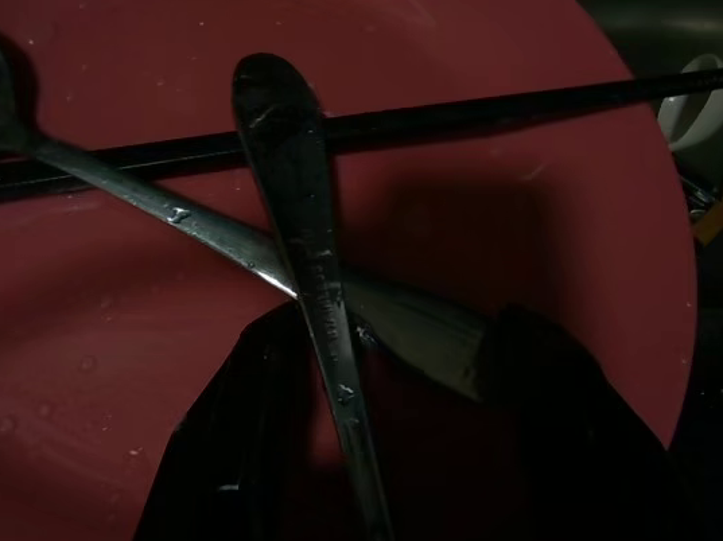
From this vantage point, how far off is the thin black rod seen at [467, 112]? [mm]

123

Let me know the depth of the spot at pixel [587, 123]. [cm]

13.1

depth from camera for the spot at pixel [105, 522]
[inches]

3.6

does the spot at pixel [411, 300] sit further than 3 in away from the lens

yes

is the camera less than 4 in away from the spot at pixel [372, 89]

no

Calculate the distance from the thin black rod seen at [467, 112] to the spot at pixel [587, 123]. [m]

0.032

